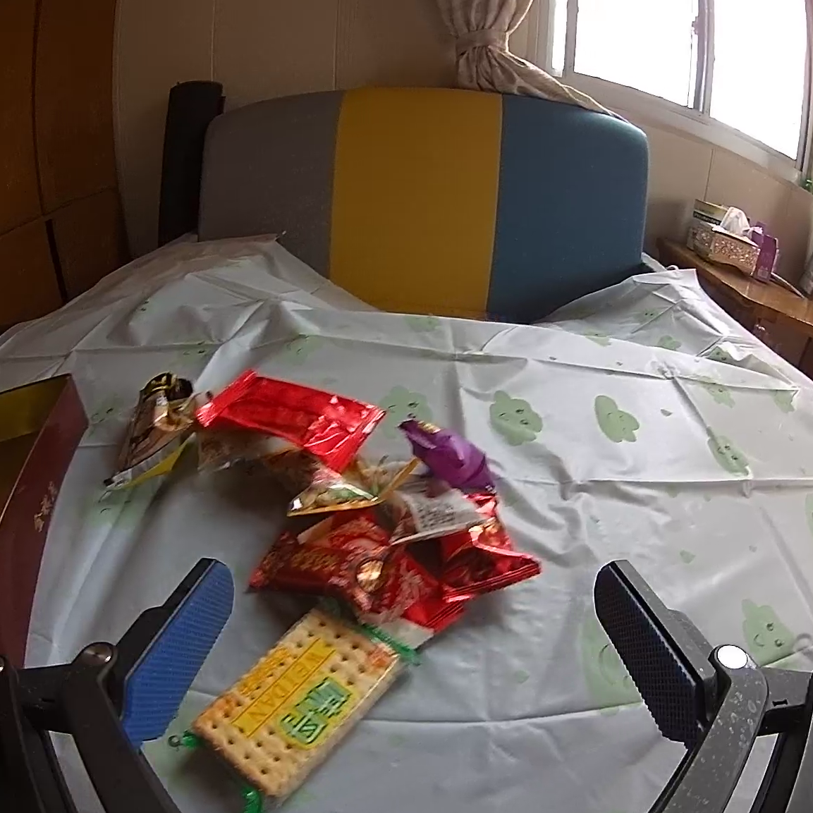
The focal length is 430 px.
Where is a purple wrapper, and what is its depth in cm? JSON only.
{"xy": [452, 457], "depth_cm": 24.9}
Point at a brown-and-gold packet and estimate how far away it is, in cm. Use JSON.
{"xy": [156, 422], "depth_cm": 26.0}
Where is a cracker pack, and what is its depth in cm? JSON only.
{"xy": [300, 708], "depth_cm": 14.9}
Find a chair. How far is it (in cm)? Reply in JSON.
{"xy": [424, 204], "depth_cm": 87.5}
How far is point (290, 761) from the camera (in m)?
0.130
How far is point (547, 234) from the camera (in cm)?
87.8
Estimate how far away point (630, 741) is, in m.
0.151
